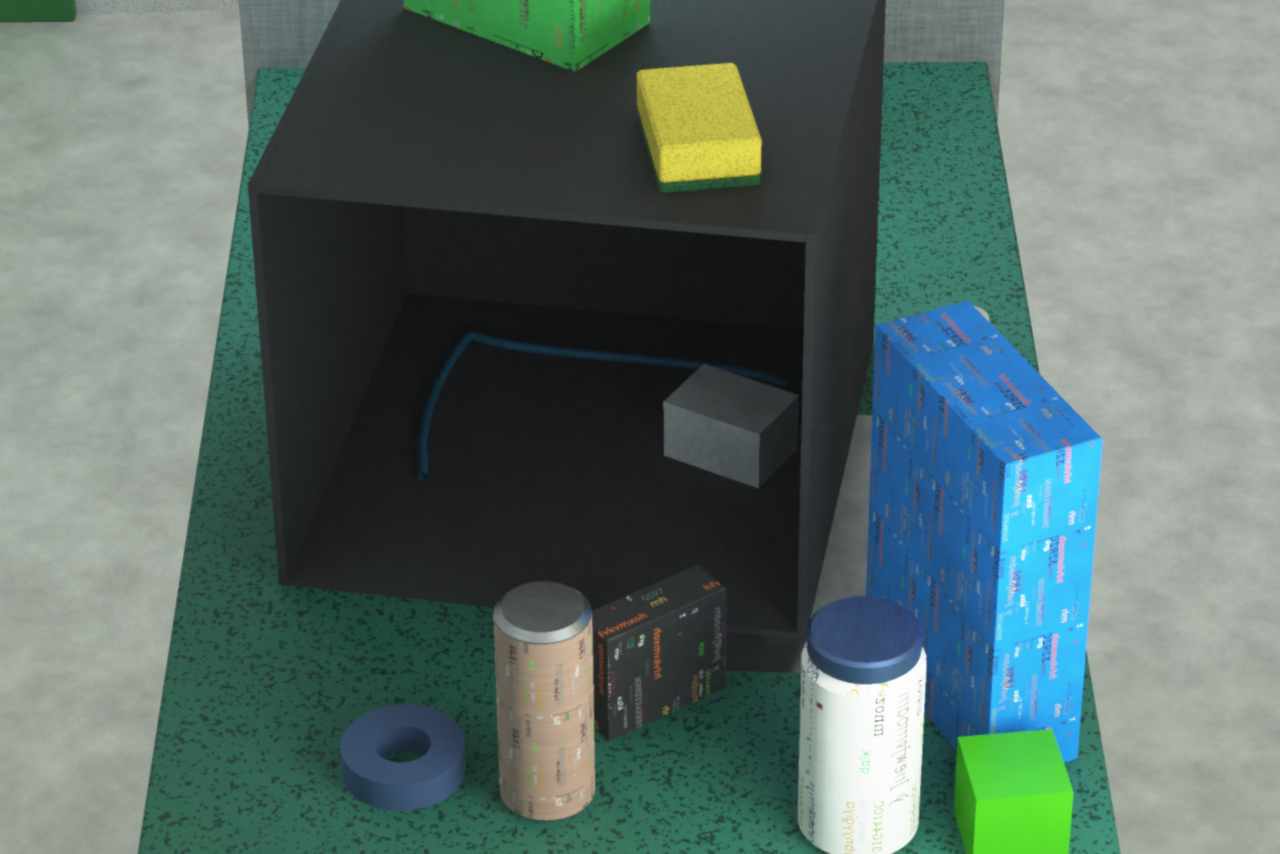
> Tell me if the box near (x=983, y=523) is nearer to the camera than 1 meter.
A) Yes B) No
B) No
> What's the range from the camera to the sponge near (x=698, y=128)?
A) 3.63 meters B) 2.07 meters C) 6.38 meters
B) 2.07 meters
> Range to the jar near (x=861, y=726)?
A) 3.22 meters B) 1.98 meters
B) 1.98 meters
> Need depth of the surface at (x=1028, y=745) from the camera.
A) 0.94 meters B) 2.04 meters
B) 2.04 meters
